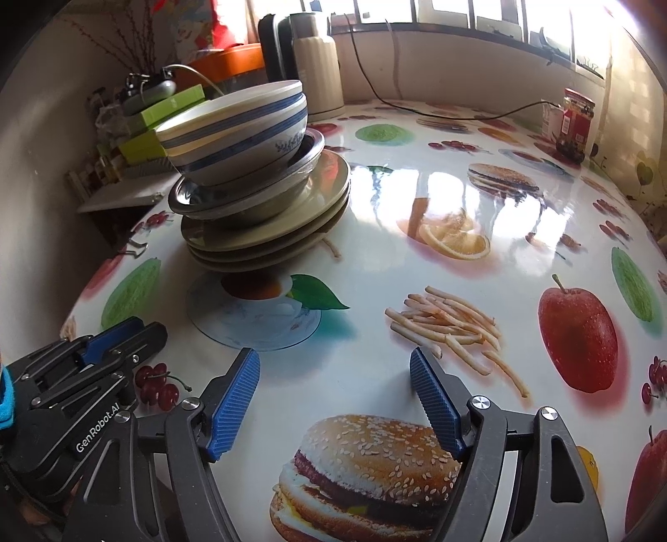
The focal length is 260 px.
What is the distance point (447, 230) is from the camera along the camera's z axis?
177 mm

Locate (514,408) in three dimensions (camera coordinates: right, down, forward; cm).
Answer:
(9.1, 6.3, 9.3)

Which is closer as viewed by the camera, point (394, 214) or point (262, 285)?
point (262, 285)

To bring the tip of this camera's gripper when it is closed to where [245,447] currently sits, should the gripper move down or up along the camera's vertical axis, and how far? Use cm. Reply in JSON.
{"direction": "down", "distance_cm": 4.4}

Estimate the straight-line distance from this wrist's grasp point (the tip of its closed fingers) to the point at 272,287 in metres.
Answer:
0.064

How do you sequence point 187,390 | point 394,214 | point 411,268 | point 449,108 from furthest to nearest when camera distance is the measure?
point 449,108 → point 394,214 → point 411,268 → point 187,390

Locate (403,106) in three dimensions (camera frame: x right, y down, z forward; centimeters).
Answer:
(15.7, -39.1, 45.3)

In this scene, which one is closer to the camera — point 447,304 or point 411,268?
point 447,304

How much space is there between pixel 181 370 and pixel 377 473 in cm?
12.6

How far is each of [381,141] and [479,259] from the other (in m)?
0.233

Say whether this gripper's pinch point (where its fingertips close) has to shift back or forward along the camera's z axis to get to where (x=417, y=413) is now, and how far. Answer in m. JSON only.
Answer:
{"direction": "back", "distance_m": 0.026}

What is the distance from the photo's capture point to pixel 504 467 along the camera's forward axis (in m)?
0.075

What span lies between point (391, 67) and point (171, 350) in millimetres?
700

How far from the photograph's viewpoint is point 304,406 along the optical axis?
0.373ft

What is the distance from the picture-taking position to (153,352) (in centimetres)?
13.2

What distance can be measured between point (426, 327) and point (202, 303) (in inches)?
5.85

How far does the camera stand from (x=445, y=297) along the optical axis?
0.464ft

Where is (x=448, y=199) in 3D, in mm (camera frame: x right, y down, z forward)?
(103, -75, 203)

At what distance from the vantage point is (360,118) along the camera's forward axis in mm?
396

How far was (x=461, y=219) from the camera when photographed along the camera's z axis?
0.184m

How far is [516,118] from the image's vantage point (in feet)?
1.355

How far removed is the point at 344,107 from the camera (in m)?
0.439

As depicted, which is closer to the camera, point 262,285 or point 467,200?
point 262,285

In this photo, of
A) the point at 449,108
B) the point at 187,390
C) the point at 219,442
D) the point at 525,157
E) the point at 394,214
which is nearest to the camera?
the point at 219,442

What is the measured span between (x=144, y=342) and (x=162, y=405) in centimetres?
4.1

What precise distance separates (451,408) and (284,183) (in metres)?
0.142

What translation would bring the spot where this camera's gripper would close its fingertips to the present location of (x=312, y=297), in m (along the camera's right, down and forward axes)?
(-0.014, -0.027, 0.026)
